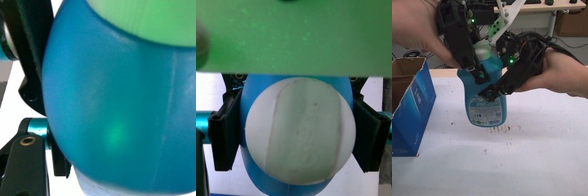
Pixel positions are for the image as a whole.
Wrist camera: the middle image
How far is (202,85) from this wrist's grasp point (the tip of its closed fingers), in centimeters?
30.1

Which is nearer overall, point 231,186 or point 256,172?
point 256,172

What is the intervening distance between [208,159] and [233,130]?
0.319 meters

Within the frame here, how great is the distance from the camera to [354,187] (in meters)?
0.361

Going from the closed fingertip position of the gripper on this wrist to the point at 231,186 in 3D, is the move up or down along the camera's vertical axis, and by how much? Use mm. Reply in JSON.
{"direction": "down", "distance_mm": 175}

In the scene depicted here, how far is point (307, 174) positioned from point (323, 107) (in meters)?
0.027

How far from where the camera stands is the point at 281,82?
0.086 metres

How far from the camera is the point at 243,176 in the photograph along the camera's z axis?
0.352 m

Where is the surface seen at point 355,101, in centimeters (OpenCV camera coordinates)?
(3.2, 0.2, 9.6)

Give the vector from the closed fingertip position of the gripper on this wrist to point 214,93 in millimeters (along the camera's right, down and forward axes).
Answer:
(-161, -17, 235)

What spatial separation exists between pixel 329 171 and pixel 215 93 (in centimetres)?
32.9

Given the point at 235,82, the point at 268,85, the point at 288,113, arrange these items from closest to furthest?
the point at 288,113
the point at 268,85
the point at 235,82

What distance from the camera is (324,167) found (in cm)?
7.2

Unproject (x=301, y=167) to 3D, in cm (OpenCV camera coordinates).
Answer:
(0.3, 2.7, 7.0)

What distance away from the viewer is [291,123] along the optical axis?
6.9cm

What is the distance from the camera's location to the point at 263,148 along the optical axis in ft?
0.229

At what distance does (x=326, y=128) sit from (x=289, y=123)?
1.5 cm

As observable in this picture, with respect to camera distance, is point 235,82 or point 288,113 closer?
point 288,113

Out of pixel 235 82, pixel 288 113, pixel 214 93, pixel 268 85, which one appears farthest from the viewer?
pixel 214 93

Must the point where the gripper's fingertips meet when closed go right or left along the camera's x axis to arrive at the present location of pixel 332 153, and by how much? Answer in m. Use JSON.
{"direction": "right", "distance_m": 0.018}

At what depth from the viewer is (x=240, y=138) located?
3.64 inches

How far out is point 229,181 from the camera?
35.0cm

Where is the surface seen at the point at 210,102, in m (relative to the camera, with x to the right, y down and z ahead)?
(-0.173, 0.009, 0.349)

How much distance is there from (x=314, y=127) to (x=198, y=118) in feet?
0.175

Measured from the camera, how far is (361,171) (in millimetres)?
363
